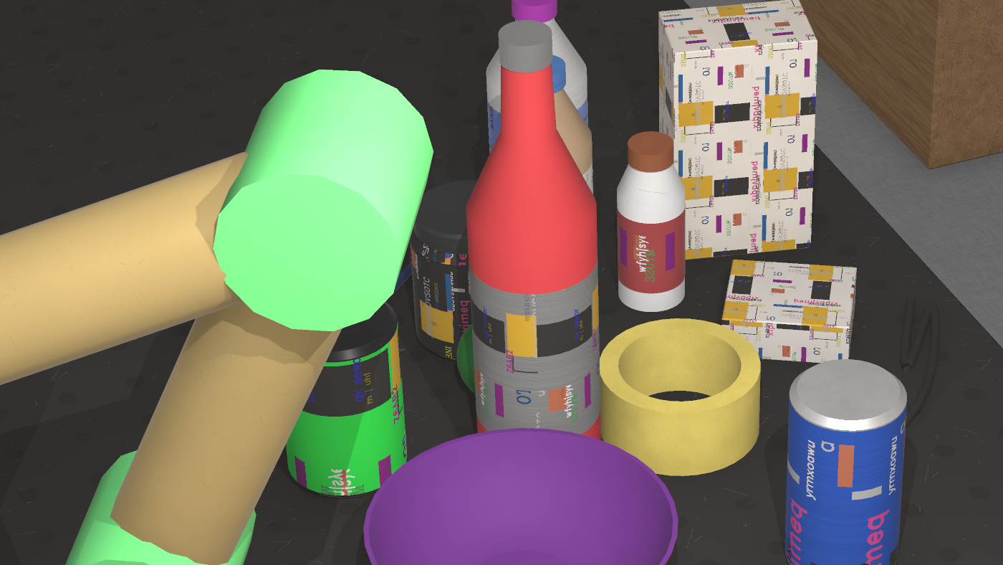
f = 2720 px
<question>Please compute the straight-line distance between the can at (353, 414) and the box at (741, 123). Tell me briefly.</question>
<answer>Estimated: 1.2 feet.</answer>
<question>What is the depth value of the bottle at (533, 259)? Tell me briefly.</question>
<answer>Roughly 5.1 feet.</answer>
<question>Give me the range from the camera to the box at (741, 123). Tell me briefly.</question>
<answer>Roughly 5.9 feet.</answer>
<question>Given the point at (326, 459) and the point at (915, 93), return the one closer to the camera. Tell me briefly.</question>
<answer>The point at (326, 459) is the nearer one.</answer>
